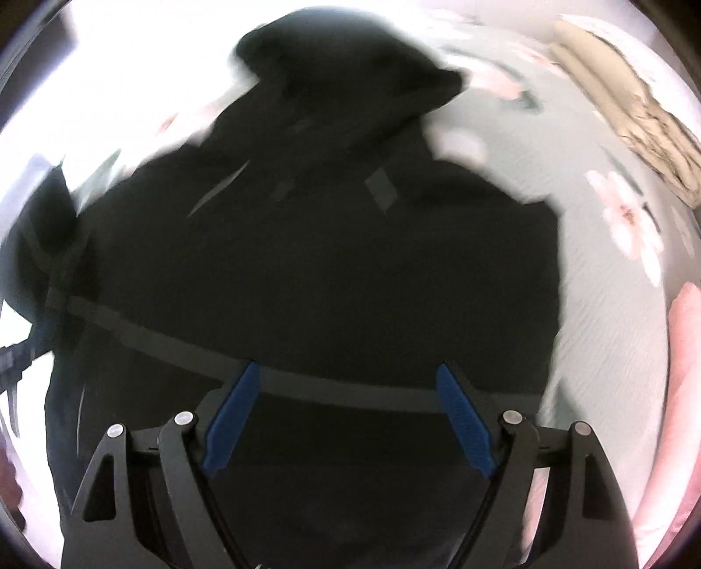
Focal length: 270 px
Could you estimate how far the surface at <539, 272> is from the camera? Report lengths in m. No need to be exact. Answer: Looks like 0.16 meters.
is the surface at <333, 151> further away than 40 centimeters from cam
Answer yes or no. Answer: no
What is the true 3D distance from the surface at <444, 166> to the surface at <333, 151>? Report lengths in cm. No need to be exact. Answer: Just about 9 centimeters.
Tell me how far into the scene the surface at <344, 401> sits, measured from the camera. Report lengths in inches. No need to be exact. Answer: The camera is 6 inches from the surface at <344, 401>.
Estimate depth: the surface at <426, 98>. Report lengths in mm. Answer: About 207 millimeters from the camera.
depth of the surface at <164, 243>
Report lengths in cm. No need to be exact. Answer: The surface at <164, 243> sits about 18 centimeters away.
